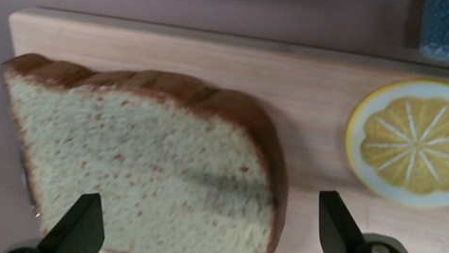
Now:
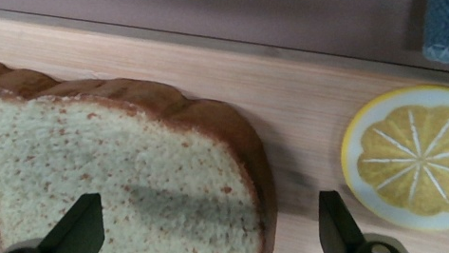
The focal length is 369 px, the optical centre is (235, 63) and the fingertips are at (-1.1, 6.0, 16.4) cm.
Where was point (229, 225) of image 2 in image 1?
[246, 200]
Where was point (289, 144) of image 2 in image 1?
[299, 129]
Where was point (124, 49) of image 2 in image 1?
[153, 44]
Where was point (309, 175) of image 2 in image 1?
[317, 158]
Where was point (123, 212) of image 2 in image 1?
[152, 188]
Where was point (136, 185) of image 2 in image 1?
[163, 165]
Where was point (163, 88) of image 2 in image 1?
[188, 80]
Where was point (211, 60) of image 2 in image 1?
[231, 55]
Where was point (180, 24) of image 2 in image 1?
[203, 21]
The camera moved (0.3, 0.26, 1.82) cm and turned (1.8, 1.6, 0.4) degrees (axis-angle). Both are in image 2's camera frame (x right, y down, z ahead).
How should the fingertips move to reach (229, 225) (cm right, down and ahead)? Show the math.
In image 1: (246, 200)
Lens distortion: small
Without the rotation = (246, 200) rotated by (-1.8, -1.6, -0.4) degrees = (237, 213)
Shift in y = 213 - 225 = -12 px
Pixels from centre = 213 - 63 = 150 px
Depth = (focal length * move down - pixels from centre * move ahead) / shift = (369 * 0.26 - 150 * 1.82) / (-12) = (95.94 - 273) / (-12) = -177.06 / (-12) = 14.8 cm
Right of the camera = (x - centre x) * depth / focal length = (229 - 235) * 14.8 / 369 = -0.2 cm
Down from the camera = (y - centre y) * depth / focal length = (225 - 63) * 14.8 / 369 = 6.5 cm
From the fingertips = (right, down, depth) - fingertips = (-0.2, 6.5, 14.8) - (-1.1, 6.0, 16.4) = (0.9, 0.5, -1.6) cm
Between the fingers? yes
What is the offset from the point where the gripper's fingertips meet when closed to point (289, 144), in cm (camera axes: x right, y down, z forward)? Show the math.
In image 1: (299, 129)
Lens distortion: small
Without the rotation = (299, 129) rotated by (-1.8, -1.6, -0.4) degrees = (289, 140)
Shift in y = 140 - 144 = -4 px, too small to triangulate
Depth by eye ~ 14.8 cm
Right of the camera = (x - centre x) * depth / focal length = (289 - 235) * 14.8 / 369 = 2.2 cm
Down from the camera = (y - centre y) * depth / focal length = (144 - 63) * 14.8 / 369 = 3.2 cm
From the fingertips = (right, down, depth) - fingertips = (2.2, 3.2, 14.8) - (-1.1, 6.0, 16.4) = (3.3, -2.8, -1.6) cm
Between the fingers? no
